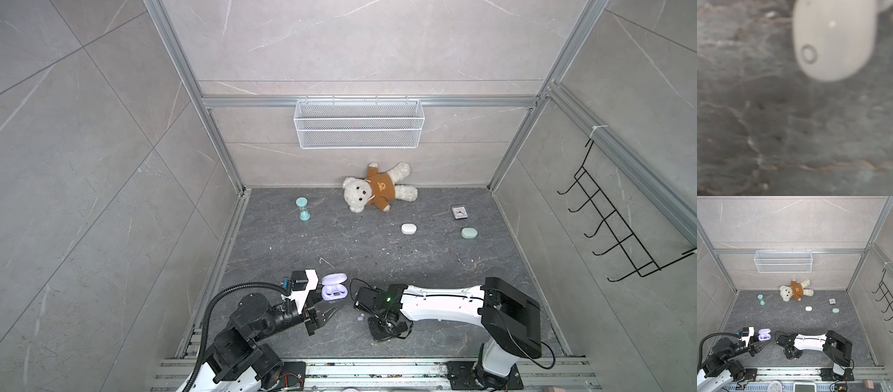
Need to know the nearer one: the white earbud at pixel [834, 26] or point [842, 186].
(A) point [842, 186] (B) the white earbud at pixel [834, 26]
B
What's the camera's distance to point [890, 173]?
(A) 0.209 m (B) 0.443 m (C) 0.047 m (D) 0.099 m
D
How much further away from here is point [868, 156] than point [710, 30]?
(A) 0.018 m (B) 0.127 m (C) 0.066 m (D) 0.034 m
D
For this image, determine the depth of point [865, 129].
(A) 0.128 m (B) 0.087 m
B
